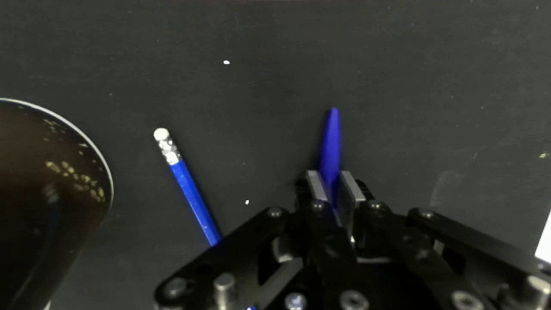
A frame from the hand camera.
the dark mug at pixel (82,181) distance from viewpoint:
5 inches
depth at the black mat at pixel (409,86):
6 inches
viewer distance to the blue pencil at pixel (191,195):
6 inches
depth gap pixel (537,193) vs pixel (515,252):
3 inches
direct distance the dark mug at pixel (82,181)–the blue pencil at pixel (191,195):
2 inches
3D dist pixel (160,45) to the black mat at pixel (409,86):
5 inches
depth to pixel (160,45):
5 inches
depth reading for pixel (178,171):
6 inches
